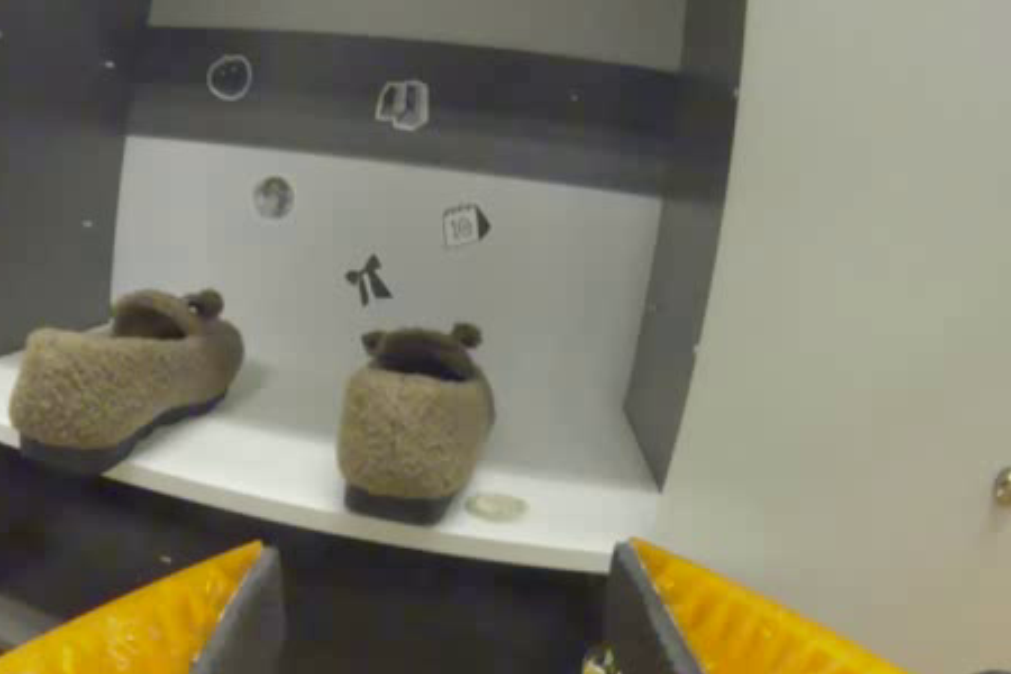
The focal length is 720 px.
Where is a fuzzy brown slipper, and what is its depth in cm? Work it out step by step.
Position in the image: (414, 405)
Edges: (345, 408), (489, 432)
Span in the image = sqrt((489 - 345)^2 + (432 - 408)^2) = 146 px
True span ≈ 7.3 cm
Depth = focal length * true span / span in the image = 720 * 7.3 / 146 = 36.0 cm
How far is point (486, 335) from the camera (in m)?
0.628
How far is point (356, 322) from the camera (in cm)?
64.2
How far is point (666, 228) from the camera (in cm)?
56.4
